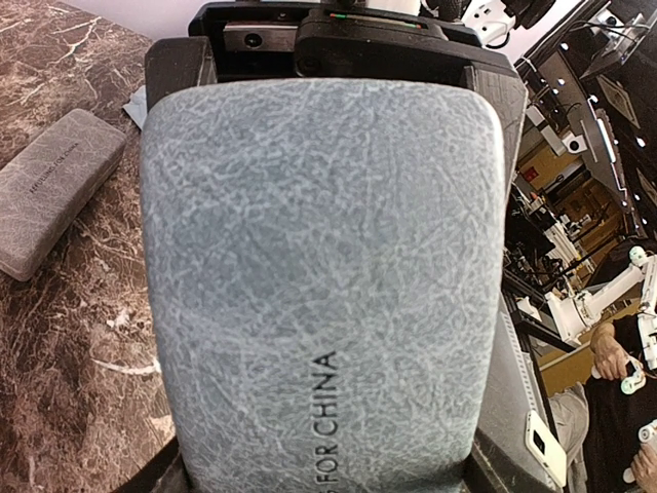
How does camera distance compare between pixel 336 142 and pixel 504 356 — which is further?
pixel 504 356

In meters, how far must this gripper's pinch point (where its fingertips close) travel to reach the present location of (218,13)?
0.14

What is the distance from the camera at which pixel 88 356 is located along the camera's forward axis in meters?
0.19

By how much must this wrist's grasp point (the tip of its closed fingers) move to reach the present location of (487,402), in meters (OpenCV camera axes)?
(0.236, 0.165, 0.339)

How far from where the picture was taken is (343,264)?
0.06 meters

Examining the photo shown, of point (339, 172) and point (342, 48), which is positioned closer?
point (339, 172)

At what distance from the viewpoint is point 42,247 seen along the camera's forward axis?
18.7 centimetres

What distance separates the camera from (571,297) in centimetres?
81.0

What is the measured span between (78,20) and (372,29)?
55.1cm

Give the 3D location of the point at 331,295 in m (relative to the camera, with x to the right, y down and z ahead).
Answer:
(0.002, 0.008, 0.061)

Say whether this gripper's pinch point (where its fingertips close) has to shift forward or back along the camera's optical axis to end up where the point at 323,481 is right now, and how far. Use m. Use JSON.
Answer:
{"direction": "back", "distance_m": 0.026}

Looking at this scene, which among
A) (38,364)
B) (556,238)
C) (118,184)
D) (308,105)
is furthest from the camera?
(556,238)

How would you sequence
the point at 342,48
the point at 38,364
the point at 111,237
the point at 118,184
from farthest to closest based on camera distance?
the point at 118,184 > the point at 111,237 > the point at 38,364 > the point at 342,48

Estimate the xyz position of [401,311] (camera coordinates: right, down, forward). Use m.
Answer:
(0.015, 0.011, 0.062)

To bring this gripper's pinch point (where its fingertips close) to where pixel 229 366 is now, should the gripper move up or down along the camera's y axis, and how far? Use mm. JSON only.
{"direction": "up", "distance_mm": 32}

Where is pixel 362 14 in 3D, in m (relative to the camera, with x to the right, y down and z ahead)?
(0.016, -0.085, 0.108)

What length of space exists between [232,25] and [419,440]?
0.416 feet

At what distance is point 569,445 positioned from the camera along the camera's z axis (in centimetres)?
57.7

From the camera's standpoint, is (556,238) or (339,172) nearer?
(339,172)

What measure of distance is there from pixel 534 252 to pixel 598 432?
8.587 feet

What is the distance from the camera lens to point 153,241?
59 mm

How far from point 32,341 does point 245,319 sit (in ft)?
0.70

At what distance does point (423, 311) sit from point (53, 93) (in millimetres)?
420

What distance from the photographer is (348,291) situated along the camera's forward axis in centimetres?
6.1

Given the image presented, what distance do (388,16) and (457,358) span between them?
0.12m

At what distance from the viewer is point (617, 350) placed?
24.29 inches

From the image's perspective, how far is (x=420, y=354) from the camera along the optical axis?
0.06 meters
